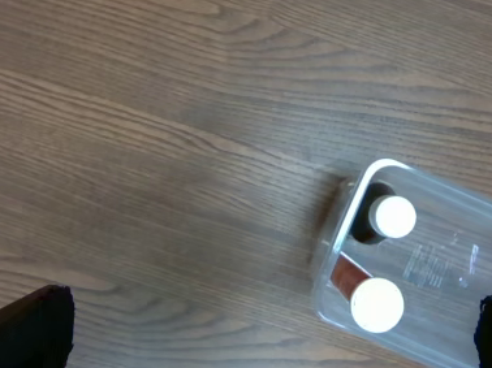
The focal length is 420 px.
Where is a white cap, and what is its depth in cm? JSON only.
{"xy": [378, 302], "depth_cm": 26.4}
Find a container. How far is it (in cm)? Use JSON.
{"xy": [478, 251], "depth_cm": 41.9}
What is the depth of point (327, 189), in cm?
41.1
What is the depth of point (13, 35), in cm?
39.6
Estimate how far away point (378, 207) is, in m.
0.299
